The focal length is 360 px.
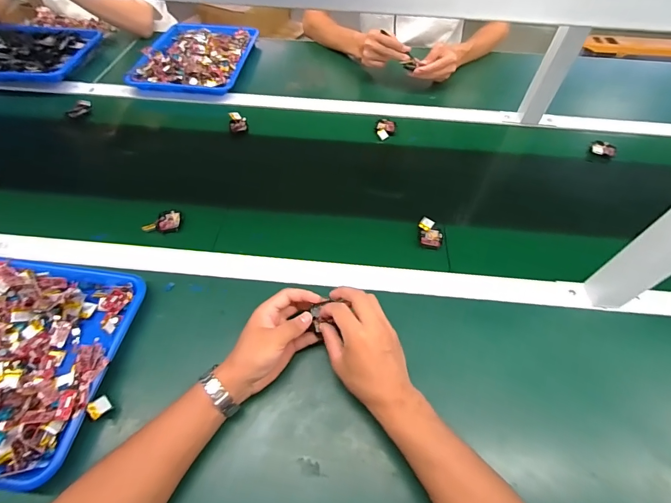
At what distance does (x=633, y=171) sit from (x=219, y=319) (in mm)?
794

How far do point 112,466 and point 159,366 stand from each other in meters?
0.14

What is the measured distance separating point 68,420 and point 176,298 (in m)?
0.18

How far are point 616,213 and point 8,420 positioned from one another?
1004 mm

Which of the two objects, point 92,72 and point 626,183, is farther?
point 92,72

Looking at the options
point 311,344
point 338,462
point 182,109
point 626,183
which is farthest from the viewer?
point 182,109

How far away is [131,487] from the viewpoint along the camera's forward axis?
1.142 feet

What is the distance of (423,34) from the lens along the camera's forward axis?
0.93m

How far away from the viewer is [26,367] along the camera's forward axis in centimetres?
43.6

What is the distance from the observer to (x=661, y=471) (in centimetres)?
42.3

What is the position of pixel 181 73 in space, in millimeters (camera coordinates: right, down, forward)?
(-349, -406, 783)

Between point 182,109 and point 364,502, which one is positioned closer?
point 364,502

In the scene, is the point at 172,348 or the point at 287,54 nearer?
the point at 172,348

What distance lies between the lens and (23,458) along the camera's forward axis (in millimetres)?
384

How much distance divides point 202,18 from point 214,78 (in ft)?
4.75

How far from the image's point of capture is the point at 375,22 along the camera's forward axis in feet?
3.03

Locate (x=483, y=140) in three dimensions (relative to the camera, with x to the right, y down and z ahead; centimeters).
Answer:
(36.3, -27.5, 85.4)

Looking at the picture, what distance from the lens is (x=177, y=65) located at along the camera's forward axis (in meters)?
0.79

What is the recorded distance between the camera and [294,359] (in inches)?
18.50

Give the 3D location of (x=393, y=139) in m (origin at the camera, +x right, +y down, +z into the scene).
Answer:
(0.121, -0.235, 0.727)

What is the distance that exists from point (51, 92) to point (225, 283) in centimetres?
62.8

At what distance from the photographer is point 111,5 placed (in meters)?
0.81

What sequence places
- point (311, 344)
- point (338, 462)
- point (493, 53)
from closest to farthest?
point (338, 462)
point (311, 344)
point (493, 53)
